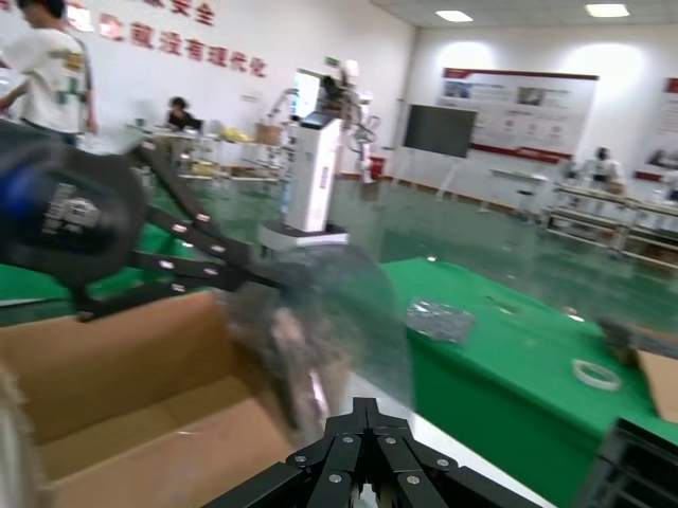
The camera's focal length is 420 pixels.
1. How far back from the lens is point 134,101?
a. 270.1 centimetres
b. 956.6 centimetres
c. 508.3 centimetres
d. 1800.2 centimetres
c.
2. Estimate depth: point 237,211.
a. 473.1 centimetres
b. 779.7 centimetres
a.
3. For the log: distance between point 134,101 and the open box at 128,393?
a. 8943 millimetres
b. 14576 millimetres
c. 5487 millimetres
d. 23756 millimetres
c.
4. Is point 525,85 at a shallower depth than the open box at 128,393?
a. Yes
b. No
b.
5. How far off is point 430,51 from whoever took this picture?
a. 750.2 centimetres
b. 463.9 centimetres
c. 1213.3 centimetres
a.
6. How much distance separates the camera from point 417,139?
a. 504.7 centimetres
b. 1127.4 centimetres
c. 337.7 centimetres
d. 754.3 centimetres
d.
